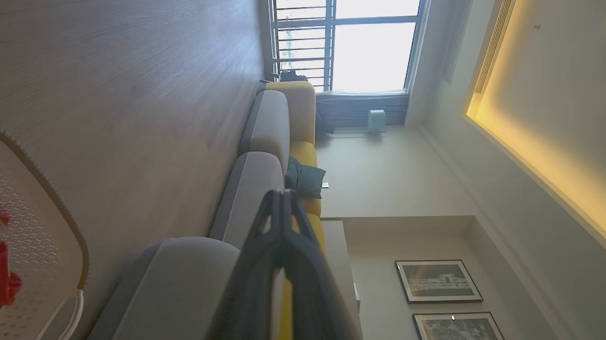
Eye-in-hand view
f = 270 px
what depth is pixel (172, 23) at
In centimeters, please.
Around 99.5cm.
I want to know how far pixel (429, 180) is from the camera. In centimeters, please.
Around 287.5cm.
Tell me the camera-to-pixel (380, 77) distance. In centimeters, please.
Around 360.9cm.
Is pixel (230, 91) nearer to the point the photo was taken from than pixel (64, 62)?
No.
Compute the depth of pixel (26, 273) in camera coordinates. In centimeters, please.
Around 38.1cm.
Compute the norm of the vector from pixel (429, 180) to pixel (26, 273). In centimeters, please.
Around 303.2cm.
